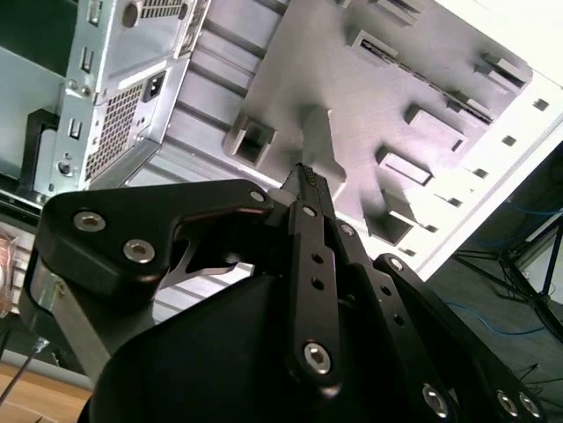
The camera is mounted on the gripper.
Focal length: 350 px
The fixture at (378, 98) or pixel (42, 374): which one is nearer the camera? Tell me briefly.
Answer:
It looks like the fixture at (378, 98) is nearer.
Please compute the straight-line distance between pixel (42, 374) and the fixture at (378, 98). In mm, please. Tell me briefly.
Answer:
Somewhere around 995 millimeters.
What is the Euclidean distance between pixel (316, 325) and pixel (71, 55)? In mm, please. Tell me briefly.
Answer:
169 millimeters
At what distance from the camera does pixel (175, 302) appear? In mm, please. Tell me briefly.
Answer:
Estimated at 484 millimeters.
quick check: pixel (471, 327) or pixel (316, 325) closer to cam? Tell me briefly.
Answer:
It looks like pixel (316, 325) is nearer.
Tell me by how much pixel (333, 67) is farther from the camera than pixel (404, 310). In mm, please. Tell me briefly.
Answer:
Something like 216 millimeters.
